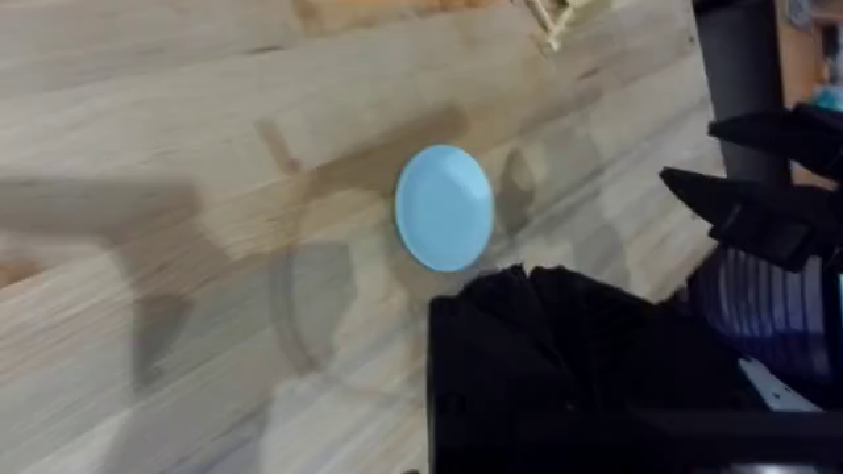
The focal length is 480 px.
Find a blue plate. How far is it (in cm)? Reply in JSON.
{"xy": [445, 208], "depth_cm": 43.8}
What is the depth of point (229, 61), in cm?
33.0
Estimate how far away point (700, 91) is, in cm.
78.3
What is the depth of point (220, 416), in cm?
31.8
